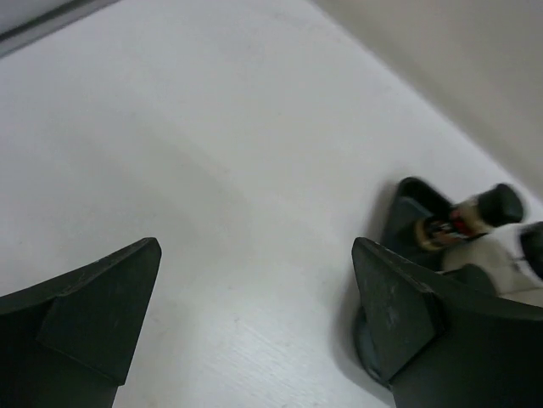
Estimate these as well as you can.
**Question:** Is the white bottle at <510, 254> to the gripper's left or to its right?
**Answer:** right

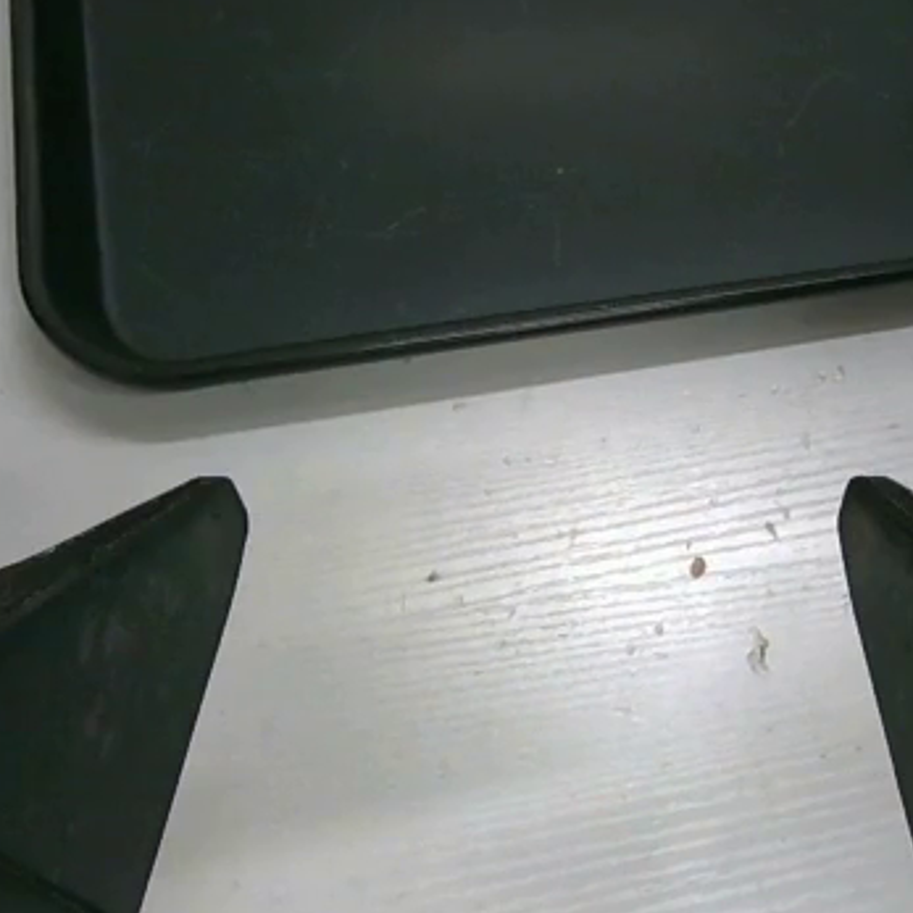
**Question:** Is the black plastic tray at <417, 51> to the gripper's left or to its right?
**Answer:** left

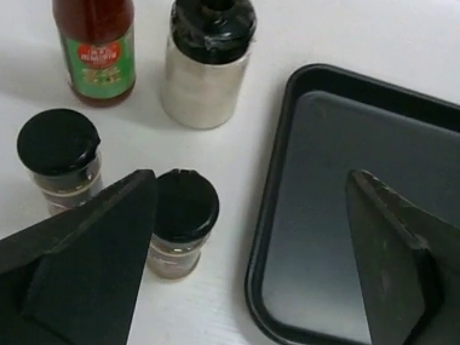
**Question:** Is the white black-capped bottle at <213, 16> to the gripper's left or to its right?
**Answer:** left

